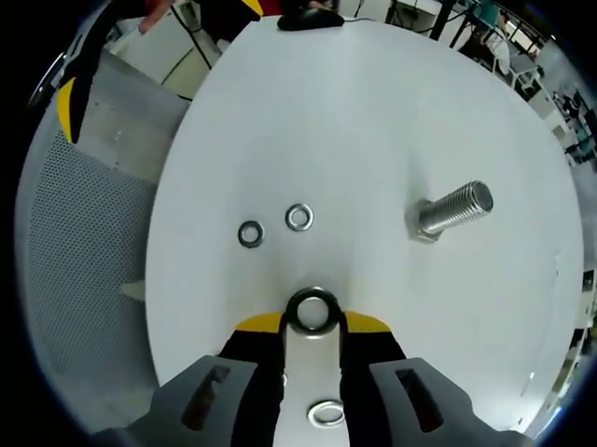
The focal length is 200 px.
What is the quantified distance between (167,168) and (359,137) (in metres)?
0.175

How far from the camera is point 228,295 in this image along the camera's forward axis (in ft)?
0.413

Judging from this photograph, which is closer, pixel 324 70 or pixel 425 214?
pixel 425 214

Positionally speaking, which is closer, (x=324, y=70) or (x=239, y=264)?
(x=239, y=264)

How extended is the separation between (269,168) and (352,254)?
8.7 cm

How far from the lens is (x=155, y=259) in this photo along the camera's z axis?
0.131 meters

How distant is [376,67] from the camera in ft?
0.549

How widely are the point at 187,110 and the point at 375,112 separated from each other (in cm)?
20.3

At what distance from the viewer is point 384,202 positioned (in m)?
0.136

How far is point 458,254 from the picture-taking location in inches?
4.99

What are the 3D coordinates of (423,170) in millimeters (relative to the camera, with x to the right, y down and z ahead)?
(98, -48, 141)

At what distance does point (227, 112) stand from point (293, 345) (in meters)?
0.206

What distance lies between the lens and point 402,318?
0.120 meters

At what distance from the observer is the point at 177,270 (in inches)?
5.10

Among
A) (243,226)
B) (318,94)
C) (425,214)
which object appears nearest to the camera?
(425,214)

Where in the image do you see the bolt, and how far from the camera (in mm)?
(452, 210), 86 mm

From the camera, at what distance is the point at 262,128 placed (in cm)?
15.0

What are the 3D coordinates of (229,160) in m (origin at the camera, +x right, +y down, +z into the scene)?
(-0.062, -0.054, 0.145)
